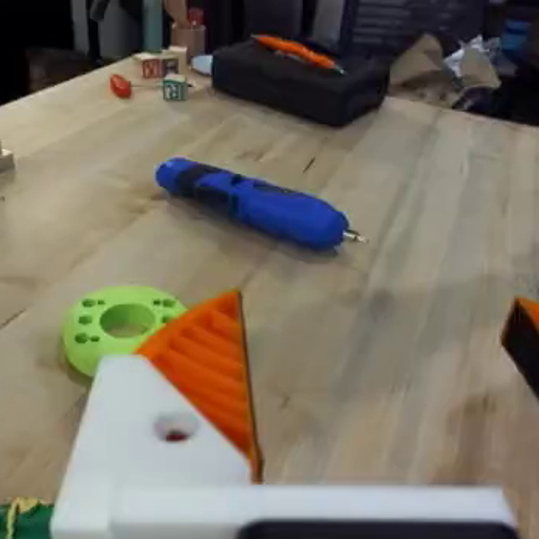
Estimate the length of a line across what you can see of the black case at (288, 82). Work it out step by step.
Real size: about 26.1 cm
Edge pixels: (213, 70), (382, 98)
Size in pixels = sqrt((382 - 213)^2 + (98 - 70)^2) = 171 px
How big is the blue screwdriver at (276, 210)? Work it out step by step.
Real size: about 22.1 cm
Edge pixels: (156, 172), (364, 239)
Size in pixels = sqrt((364 - 156)^2 + (239 - 172)^2) = 219 px
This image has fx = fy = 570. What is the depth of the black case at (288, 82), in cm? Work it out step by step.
Distance = focal length * real size / size in pixels = 570 * 26.1 / 171 = 87.0 cm
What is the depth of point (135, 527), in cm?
10.5
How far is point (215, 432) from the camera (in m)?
0.13
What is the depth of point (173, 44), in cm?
99.8
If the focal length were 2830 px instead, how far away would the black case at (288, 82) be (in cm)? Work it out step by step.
Distance = focal length * real size / size in pixels = 2830 * 26.1 / 171 = 431.9 cm
